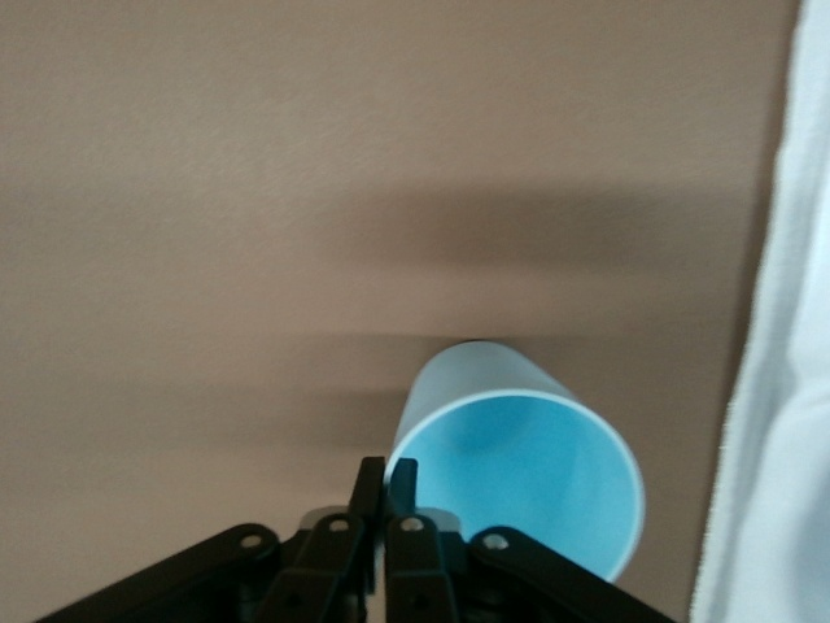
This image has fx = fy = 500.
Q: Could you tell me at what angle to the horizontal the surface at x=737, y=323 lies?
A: 0°
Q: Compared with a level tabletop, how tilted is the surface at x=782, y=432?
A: 3°
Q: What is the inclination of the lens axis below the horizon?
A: 78°
